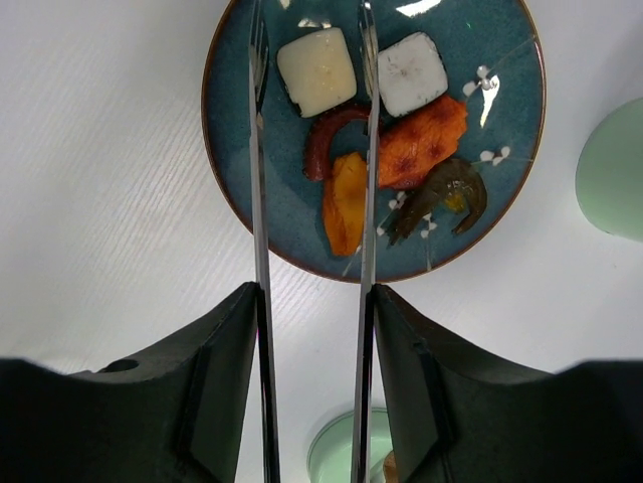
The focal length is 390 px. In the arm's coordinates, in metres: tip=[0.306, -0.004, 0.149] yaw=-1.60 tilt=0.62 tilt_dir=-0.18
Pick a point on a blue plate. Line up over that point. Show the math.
Blue plate: pixel (476, 34)
Going straight down, the gripper lands at: (301, 229)
Offset right in the picture ≈ 0.108 m
Offset up in the picture ≈ 0.124 m
Picture right, in the arm's axes = (cos(yaw), sin(yaw)) = (cos(-1.60), sin(-1.60)) = (-0.029, -1.000)
Picture up, in the arm's axes = (-sin(yaw), cos(yaw)) = (1.000, -0.029)
Move = offset right * picture right + offset up * picture up = 0.108 * (-0.029, -1.000) + 0.124 * (1.000, -0.029) = (0.121, -0.112) m
Target = tip + move = (0.306, -0.004) + (0.121, -0.112) = (0.427, -0.116) m
Length of the move = sqrt(0.121^2 + (-0.112)^2) = 0.165 m
Lined up before moving (within 0.02 m)? 0.165 >= 0.02, so no
